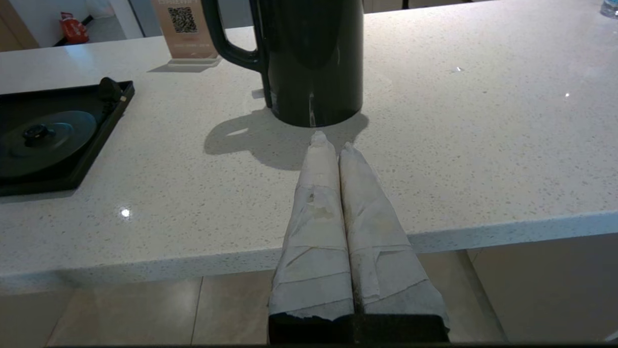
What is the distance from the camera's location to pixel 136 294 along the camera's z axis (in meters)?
1.186

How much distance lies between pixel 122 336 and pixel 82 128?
941mm

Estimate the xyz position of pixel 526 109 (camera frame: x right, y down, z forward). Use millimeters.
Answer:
(297, -88, 441)

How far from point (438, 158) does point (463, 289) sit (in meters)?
0.876

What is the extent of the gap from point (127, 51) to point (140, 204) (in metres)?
0.481

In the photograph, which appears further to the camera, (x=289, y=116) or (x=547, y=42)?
(x=547, y=42)

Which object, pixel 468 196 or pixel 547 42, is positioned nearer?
pixel 468 196

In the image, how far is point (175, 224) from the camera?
13.41 inches

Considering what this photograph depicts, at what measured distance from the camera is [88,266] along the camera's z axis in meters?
0.312

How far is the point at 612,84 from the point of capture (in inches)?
18.33

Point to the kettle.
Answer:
[307, 55]

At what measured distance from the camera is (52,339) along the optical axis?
109.5 centimetres

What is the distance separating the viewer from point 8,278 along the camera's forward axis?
0.314 meters

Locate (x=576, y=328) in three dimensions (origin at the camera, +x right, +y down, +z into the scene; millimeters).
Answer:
(596, 344, 708)

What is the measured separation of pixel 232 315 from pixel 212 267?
906 mm

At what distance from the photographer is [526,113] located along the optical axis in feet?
1.422

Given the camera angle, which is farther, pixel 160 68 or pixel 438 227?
pixel 160 68

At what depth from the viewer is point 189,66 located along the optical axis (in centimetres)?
61.2
